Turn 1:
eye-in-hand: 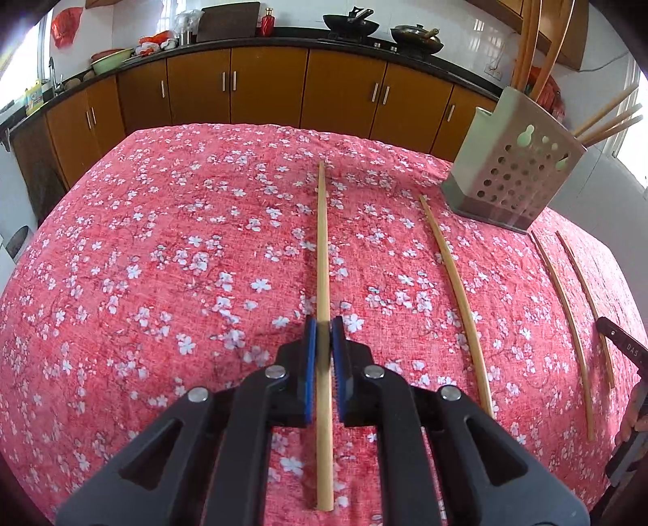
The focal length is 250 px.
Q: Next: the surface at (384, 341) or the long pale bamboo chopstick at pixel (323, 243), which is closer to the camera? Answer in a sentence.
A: The nearer one is the surface at (384, 341).
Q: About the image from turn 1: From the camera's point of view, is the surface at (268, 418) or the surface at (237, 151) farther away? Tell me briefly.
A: The surface at (237, 151), by depth.
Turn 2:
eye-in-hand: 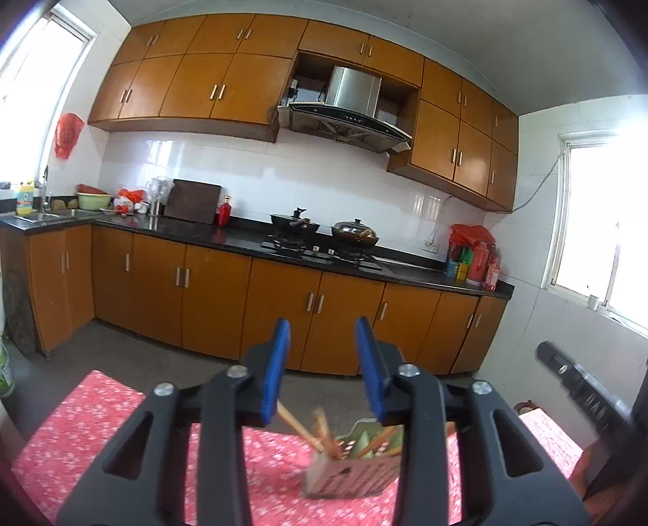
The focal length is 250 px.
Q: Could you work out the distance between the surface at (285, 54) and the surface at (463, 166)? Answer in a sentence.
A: I'd say 146.6 cm.
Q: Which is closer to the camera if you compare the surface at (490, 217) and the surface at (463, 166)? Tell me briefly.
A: the surface at (463, 166)
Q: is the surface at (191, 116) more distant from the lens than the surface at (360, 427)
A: Yes
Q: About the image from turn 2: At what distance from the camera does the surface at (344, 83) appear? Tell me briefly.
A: Looks like 133.5 cm.
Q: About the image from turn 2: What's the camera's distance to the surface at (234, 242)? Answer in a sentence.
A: Its depth is about 130.1 cm.
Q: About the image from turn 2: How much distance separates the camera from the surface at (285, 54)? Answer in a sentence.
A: It's about 118.2 cm away.
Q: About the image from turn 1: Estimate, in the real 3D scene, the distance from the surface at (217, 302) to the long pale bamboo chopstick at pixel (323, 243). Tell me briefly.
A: Somewhere around 7.6 cm.
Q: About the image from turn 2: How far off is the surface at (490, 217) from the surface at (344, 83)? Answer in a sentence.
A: The distance is about 172.7 cm.
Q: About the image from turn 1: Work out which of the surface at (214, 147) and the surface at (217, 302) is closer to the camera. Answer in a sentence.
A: The surface at (217, 302) is in front.
